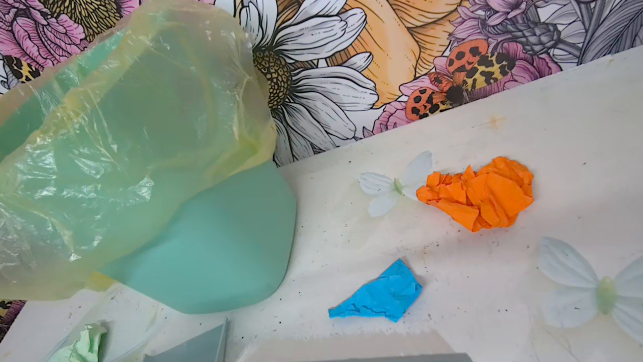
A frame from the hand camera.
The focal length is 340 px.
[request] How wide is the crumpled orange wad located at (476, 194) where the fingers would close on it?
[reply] My estimate is 9.8 cm.
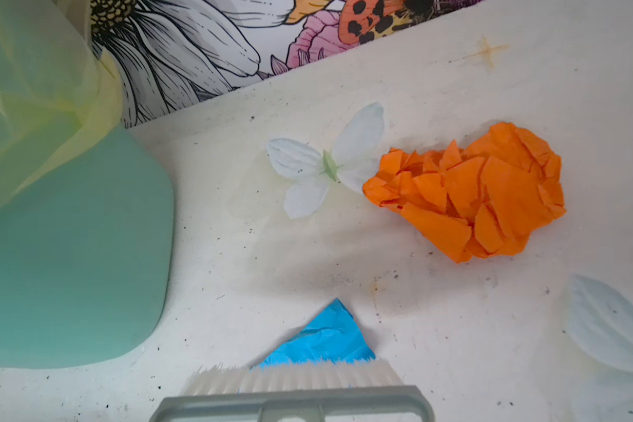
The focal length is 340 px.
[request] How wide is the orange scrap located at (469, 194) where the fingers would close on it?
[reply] My estimate is 9.9 cm.
